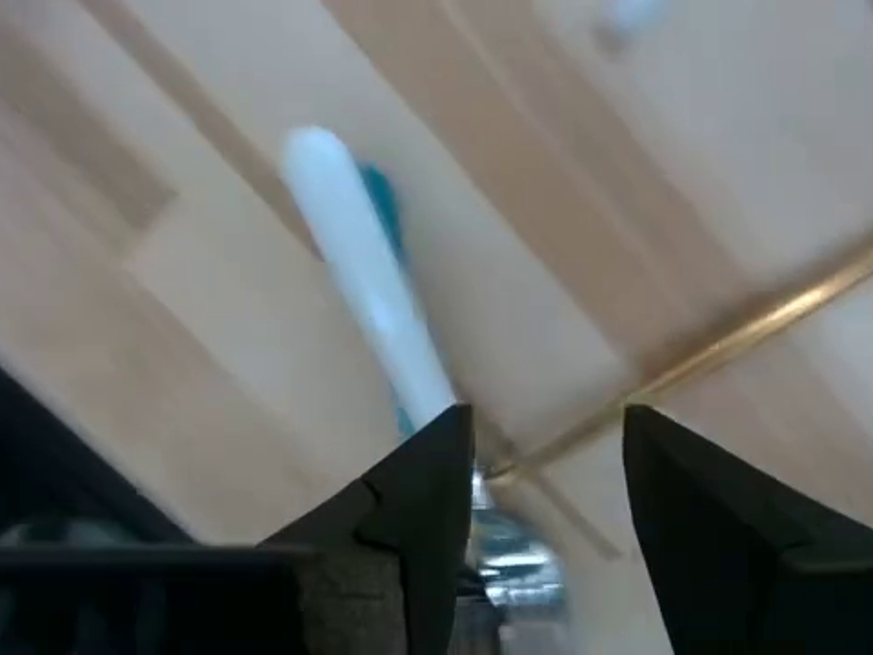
Operator: If the photo is flipped horizontally, on which side of the white-handled fork at (364, 273) would the gold utensil at (784, 310) appear: left or right?
Robot: left
Operator: Would 'it's to the right of the gold utensil at (784, 310)' be a correct hint for locating the white-handled fork at (364, 273) in this photo?
Robot: no
